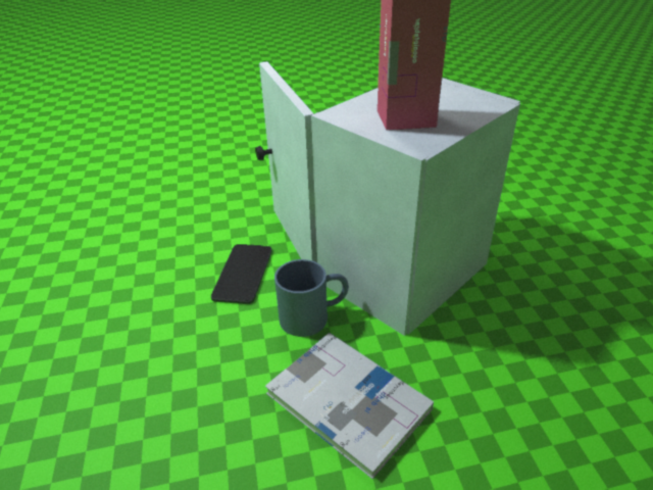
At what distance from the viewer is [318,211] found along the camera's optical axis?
0.812m

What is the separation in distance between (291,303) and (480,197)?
0.324 meters

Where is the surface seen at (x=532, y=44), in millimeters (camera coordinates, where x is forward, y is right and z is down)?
(1942, 776, -757)

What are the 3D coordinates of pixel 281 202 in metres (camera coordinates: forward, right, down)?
(0.997, -0.085, -0.079)

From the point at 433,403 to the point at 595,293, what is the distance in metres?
0.382

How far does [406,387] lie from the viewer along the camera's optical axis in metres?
0.706

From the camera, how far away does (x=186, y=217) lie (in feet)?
3.499

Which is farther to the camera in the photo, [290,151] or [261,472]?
[290,151]

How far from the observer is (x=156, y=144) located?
132.2cm

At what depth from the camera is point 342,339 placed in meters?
0.800

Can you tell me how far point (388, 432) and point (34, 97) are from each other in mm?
1444

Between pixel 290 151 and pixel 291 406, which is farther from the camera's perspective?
pixel 290 151

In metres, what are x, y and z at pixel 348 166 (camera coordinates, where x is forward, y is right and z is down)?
(0.716, 0.030, -0.106)

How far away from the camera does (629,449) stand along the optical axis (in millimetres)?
638

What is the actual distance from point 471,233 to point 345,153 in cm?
25.5

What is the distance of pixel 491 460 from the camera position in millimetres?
635

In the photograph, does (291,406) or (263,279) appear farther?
(263,279)

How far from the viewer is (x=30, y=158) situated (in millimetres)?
1272

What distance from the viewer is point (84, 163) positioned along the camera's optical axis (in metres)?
1.249

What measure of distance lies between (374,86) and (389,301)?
1008 millimetres

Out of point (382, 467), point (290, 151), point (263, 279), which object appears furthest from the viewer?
point (263, 279)

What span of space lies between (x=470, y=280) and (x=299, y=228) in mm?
309

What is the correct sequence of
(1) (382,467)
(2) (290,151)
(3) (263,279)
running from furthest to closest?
1. (3) (263,279)
2. (2) (290,151)
3. (1) (382,467)
